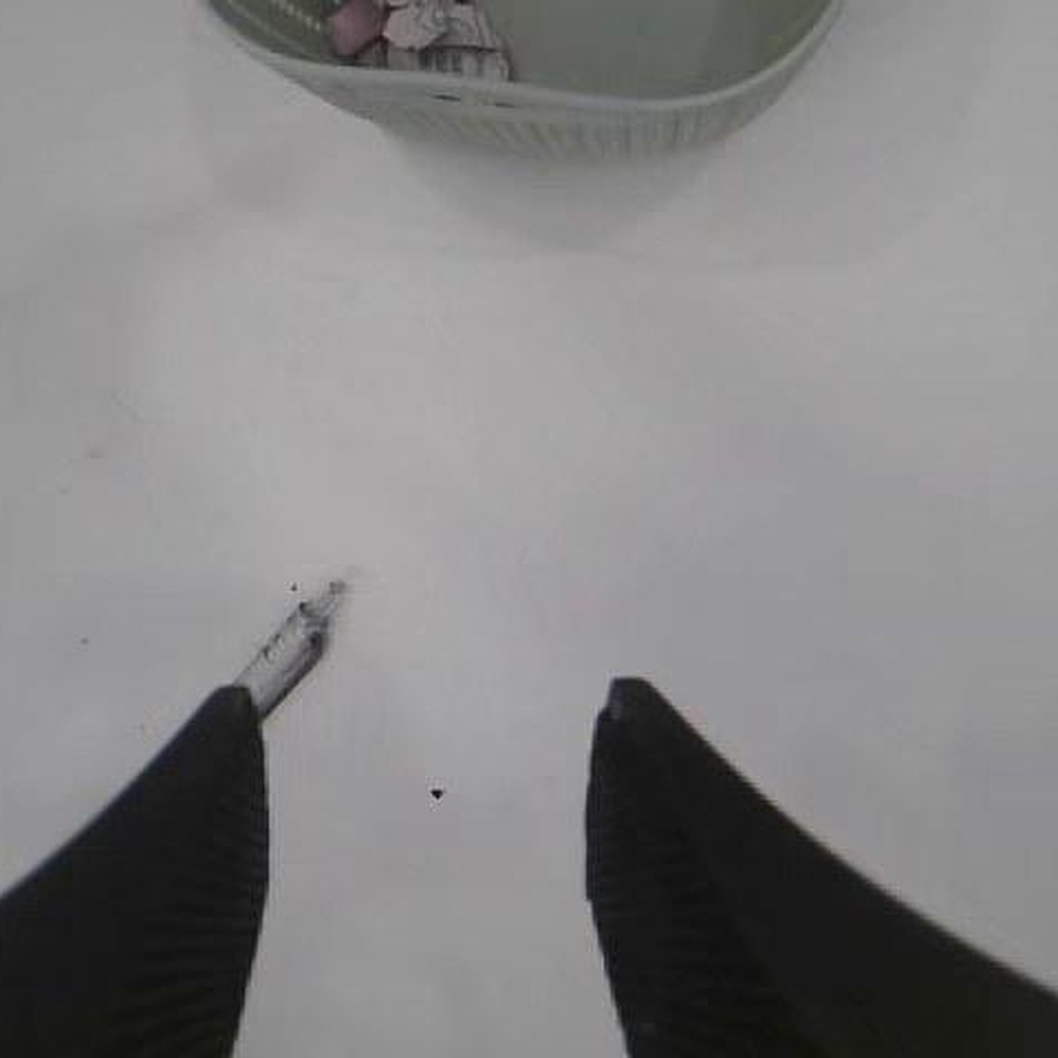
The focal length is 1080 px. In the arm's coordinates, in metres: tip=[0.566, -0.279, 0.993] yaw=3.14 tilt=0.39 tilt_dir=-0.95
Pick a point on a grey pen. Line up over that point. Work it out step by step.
Grey pen: at (285, 660)
Where the gripper would land: (567, 494)
Error right in the picture ~ -0.085 m
Error up in the picture ~ -0.052 m
Picture right, in the arm's axes = (cos(yaw), sin(yaw)) = (cos(3.14), sin(3.14)) = (-1.000, 0.002)
Picture up, in the arm's axes = (-sin(yaw), cos(yaw)) = (-0.002, -1.000)
Move = error right * picture right + error up * picture up = -0.085 * (-1.000, 0.002) + (-0.052) * (-0.002, -1.000) = (0.085, 0.052) m
Target = tip + move = (0.566, -0.279) + (0.085, 0.052) = (0.651, -0.227) m
Length of the move = sqrt(0.085**2 + 0.052**2) = 0.100 m
Lined up before moving (within 0.02 m)? 0.100 >= 0.02, so no
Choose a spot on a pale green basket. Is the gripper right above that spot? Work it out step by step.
Pale green basket: at (618, 78)
Where the gripper would land: (567, 494)
Error right in the picture ~ 0.012 m
Error up in the picture ~ 0.120 m
Picture right, in the arm's axes = (cos(yaw), sin(yaw)) = (cos(3.14), sin(3.14)) = (-1.000, 0.002)
Picture up, in the arm's axes = (-sin(yaw), cos(yaw)) = (-0.002, -1.000)
Move = error right * picture right + error up * picture up = 0.012 * (-1.000, 0.002) + 0.120 * (-0.002, -1.000) = (-0.012, -0.120) m
Target = tip + move = (0.566, -0.279) + (-0.012, -0.120) = (0.554, -0.399) m
Length of the move = sqrt((-0.012)**2 + (-0.120)**2) = 0.121 m
Lined up (within 0.02 m)? 0.121 >= 0.02, so no
